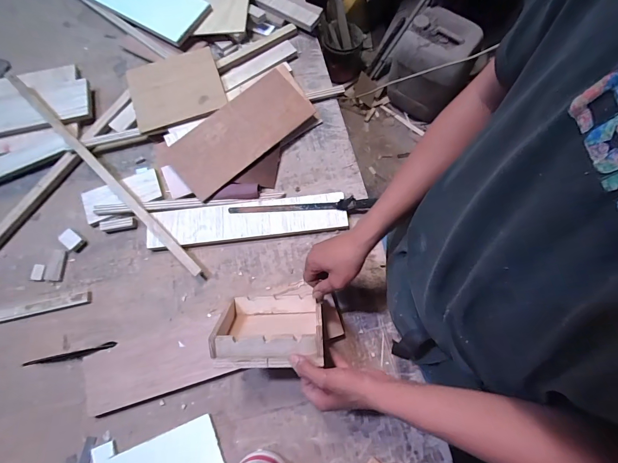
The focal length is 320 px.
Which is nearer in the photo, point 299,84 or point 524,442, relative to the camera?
point 524,442

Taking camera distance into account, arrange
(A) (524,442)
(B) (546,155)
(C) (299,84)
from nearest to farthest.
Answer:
(B) (546,155) < (A) (524,442) < (C) (299,84)

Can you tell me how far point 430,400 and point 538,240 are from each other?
0.25 m

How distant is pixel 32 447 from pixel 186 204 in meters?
0.49

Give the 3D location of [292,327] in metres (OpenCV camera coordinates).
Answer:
(-0.027, 0.159, 0.528)

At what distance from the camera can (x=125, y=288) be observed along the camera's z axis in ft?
2.07

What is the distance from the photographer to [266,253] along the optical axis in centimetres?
64.0

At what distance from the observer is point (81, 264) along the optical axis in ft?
2.13

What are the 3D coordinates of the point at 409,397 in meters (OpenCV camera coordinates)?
(0.121, 0.199, 0.384)

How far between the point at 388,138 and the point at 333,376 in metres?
1.43

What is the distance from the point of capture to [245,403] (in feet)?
1.83

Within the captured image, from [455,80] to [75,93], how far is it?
136.0 cm

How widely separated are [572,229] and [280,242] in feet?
1.65

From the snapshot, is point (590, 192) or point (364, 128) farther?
point (364, 128)

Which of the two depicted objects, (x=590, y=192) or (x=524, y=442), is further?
(x=524, y=442)

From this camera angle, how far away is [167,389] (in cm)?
55.3

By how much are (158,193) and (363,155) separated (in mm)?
1150

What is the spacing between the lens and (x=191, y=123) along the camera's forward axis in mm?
696

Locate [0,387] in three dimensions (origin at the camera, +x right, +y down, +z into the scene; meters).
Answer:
(-0.556, 0.281, 0.575)

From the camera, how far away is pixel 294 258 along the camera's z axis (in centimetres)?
63.5

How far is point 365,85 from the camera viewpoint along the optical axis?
5.258 ft

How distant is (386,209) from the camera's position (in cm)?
43.9

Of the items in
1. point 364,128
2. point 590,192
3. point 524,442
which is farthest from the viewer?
point 364,128
